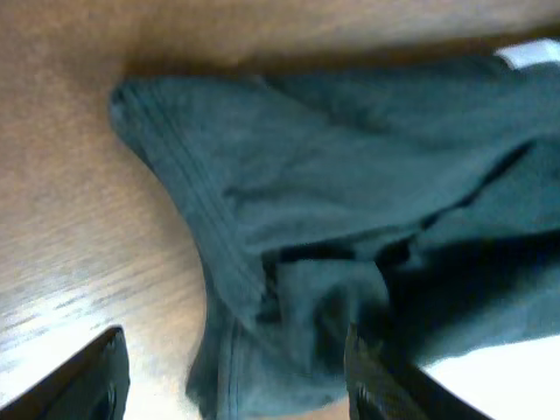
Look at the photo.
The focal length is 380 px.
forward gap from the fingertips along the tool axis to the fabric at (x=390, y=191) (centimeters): 10.7
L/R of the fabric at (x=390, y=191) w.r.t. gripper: right
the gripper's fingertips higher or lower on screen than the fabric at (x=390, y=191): lower
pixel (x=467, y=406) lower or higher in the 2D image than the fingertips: lower
